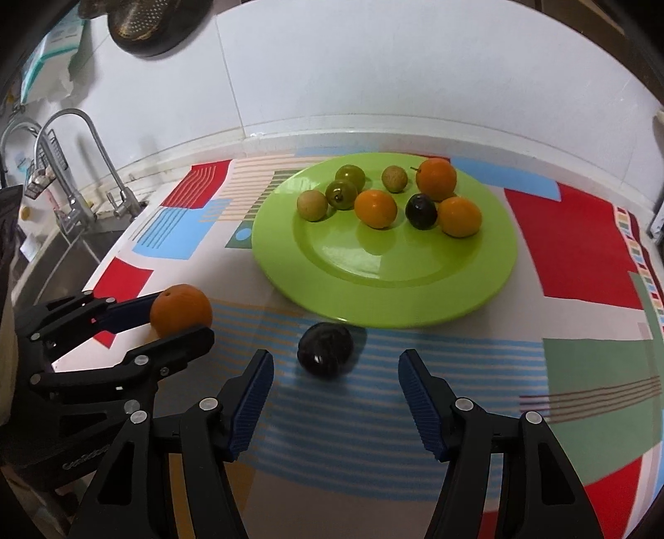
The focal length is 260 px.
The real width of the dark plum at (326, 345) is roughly 1.1 in.
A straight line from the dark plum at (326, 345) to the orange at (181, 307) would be 3.3 in long.
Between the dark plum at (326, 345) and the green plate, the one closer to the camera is the dark plum.
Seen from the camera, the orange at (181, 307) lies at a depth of 4.8 in.
